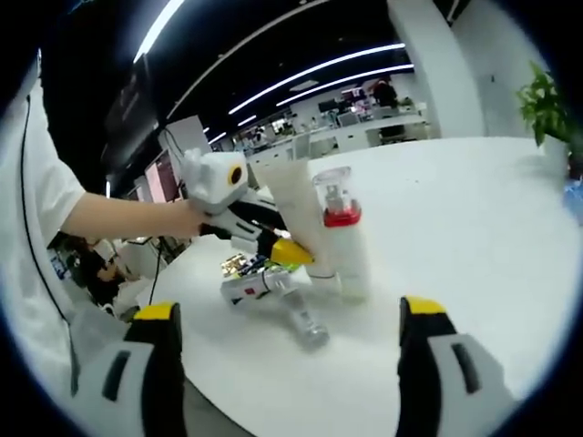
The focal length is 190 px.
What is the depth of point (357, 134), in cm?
204.0
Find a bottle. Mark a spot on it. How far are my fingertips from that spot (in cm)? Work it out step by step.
Where the fingertips would meet: at (305, 295), depth ~ 12.8 cm
Bottle: at (342, 211), depth ~ 17.8 cm
Ahead = object depth - fingertip depth = 17.8 - 12.8 = 5.0 cm
Right of the fingertips ~ 4.0 cm
Down from the fingertips ~ -6.1 cm
Distance = sqrt(ahead**2 + right**2 + down**2) = sqrt(5.0**2 + 4.0**2 + (-6.1)**2) = 8.8 cm
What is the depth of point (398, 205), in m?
0.378
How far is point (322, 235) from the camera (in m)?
0.207
